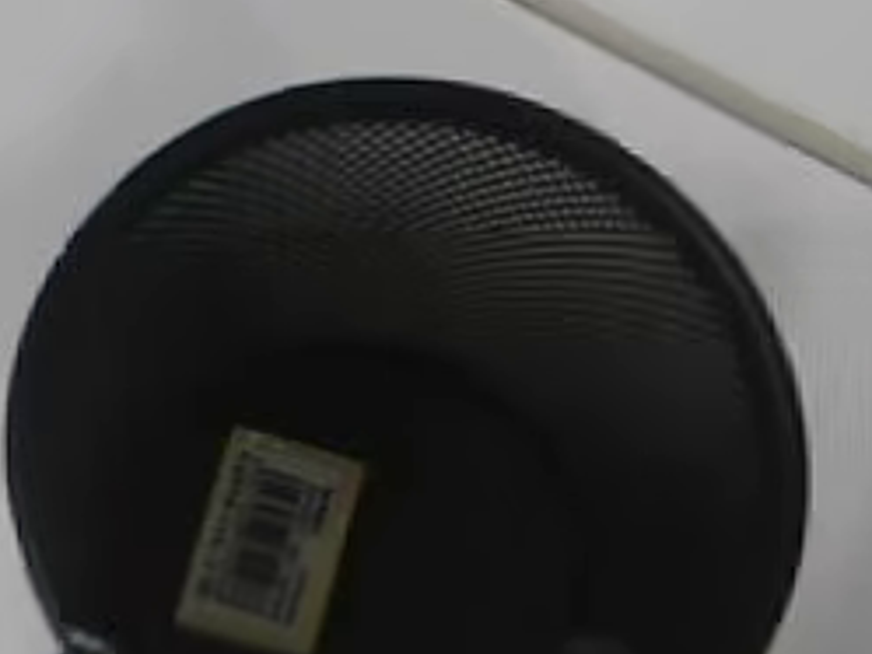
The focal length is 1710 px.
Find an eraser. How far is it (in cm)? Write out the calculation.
Location: (274, 533)
Endpoints: (242, 644), (298, 442)
Apparent span = sqrt((298 - 242)**2 + (644 - 442)**2) = 210 px
Real span ~ 3.2 cm
Distance from the camera = focal length * real span / apparent span = 1710 * 3.2 / 210 = 26.1 cm
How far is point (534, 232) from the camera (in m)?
0.209
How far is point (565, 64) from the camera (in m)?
0.303
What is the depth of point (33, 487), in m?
0.173
